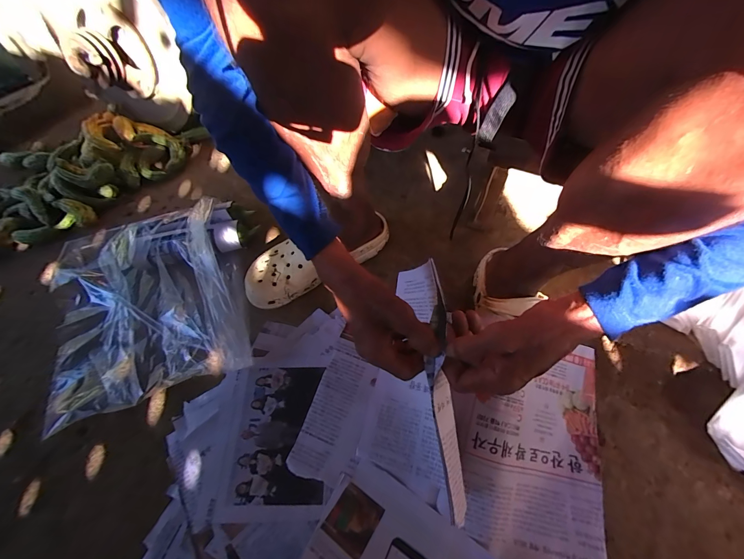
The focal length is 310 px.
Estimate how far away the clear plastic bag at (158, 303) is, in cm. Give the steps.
Edges: (228, 202), (45, 438)
True size: about 49.6 cm
Size in the image = sqrt((228 - 45)^2 + (438 - 202)^2) = 299 px
Distance from the camera = focal length * true size / size in the image = 310 * 49.6 / 299 = 51.4 cm
